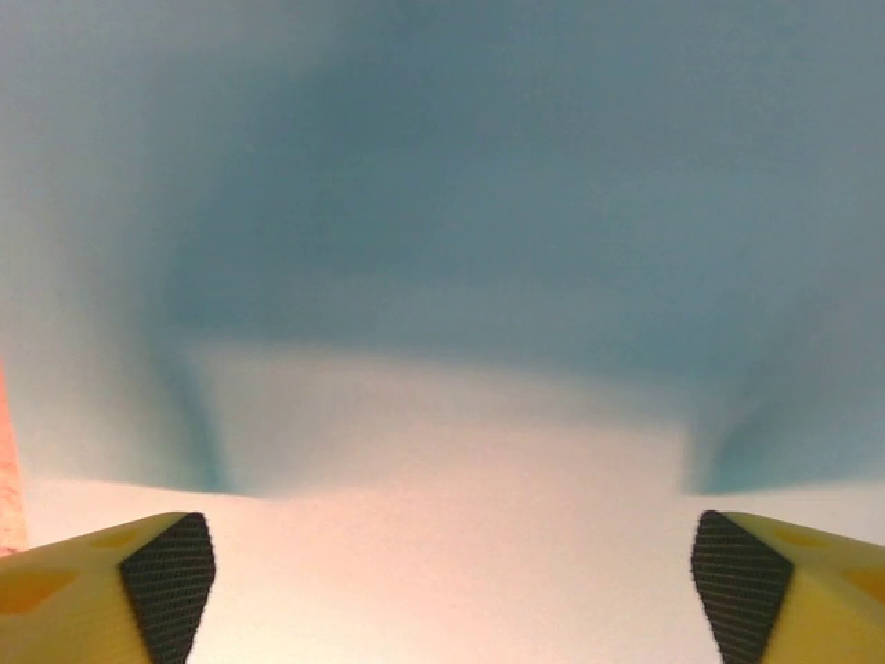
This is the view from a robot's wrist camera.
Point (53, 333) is 0.0cm above the table.
